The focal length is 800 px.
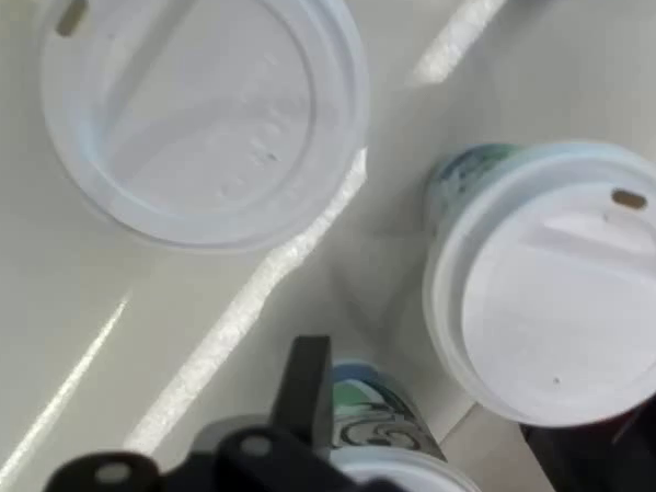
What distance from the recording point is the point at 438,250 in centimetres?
24.1

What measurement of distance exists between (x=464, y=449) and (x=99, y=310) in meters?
0.182

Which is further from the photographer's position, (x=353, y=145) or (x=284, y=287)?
(x=284, y=287)

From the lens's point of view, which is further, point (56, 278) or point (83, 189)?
point (56, 278)

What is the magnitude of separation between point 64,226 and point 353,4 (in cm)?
15.1

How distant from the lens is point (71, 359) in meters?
0.365

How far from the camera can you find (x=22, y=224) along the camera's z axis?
0.346 metres

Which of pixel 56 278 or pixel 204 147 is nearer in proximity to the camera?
pixel 204 147

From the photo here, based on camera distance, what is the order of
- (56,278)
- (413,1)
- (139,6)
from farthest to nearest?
(56,278) → (413,1) → (139,6)

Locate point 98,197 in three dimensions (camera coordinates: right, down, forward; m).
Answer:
(-0.059, -0.012, 0.216)

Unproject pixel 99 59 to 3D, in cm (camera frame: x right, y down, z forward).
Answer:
(-5.7, -4.7, 20.9)

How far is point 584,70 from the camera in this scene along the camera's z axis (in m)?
0.336

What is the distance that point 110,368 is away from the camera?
367 millimetres

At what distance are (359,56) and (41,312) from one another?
205 millimetres

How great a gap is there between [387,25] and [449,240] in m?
0.128

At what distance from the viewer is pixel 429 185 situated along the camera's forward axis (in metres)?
0.346

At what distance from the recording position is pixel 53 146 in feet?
0.699

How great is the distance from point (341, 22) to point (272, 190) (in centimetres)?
4.9

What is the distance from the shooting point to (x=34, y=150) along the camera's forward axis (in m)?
0.337

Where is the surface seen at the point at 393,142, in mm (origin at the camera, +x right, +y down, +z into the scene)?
(28, -44, 342)

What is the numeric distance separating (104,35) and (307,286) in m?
0.174

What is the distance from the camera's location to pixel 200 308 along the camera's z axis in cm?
36.0

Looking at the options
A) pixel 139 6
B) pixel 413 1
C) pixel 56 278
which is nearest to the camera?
pixel 139 6
